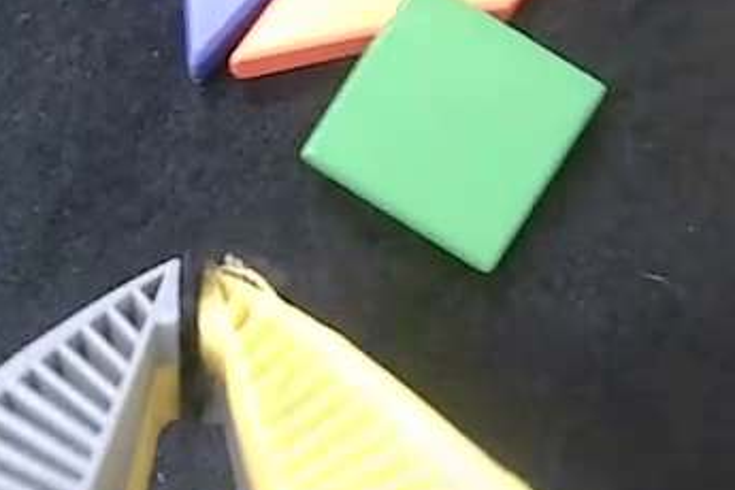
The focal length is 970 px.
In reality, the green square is 1.4 in wide.
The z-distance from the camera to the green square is 6.0 in.
